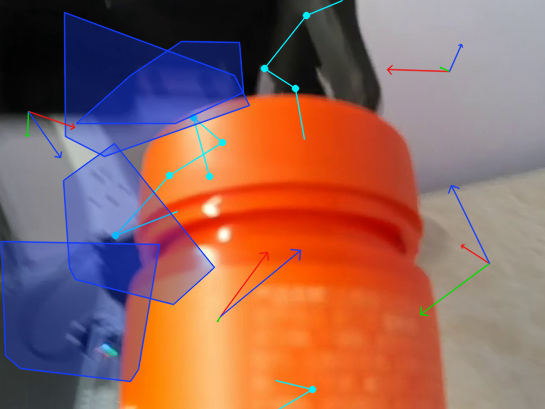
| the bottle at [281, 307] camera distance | 0.059 meters |
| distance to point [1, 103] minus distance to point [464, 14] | -0.551 meters |
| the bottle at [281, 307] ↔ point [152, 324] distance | 0.019 meters |
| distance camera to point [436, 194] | 0.784 meters |
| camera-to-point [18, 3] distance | 0.149 meters |
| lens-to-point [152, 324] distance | 0.066 meters |
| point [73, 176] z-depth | 0.743 meters |
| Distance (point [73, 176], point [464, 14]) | 0.633 meters |
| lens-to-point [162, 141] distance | 0.082 meters |
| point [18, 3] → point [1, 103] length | 0.033 meters |
